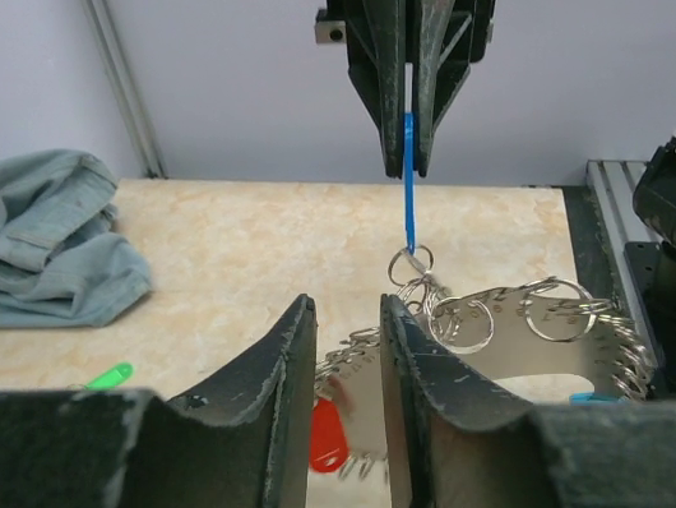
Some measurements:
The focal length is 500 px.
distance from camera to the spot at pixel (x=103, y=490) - 3.1cm
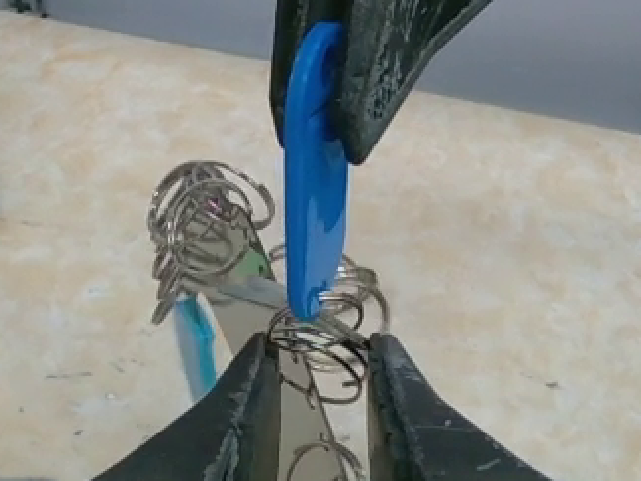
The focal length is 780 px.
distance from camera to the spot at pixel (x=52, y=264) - 48.3cm
